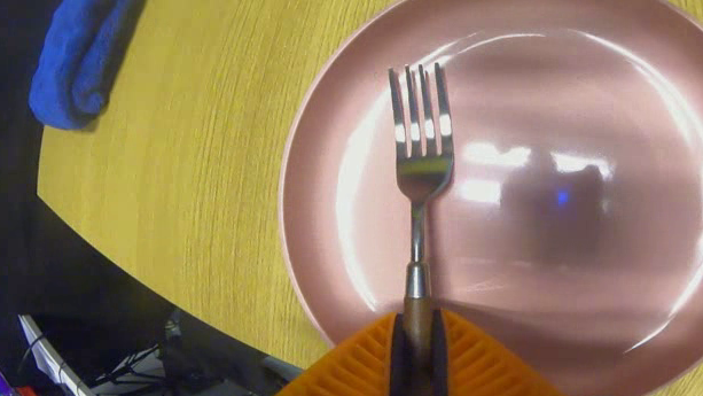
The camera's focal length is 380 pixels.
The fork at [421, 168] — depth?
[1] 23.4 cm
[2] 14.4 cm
2
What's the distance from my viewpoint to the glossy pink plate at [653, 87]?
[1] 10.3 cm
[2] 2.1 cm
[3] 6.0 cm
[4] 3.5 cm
1
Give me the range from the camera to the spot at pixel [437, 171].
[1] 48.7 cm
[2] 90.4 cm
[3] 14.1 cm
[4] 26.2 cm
3
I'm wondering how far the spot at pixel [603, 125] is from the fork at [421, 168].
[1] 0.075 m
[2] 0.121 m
1
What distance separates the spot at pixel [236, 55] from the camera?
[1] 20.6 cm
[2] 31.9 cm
1
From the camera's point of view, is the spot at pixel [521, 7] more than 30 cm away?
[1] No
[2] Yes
1
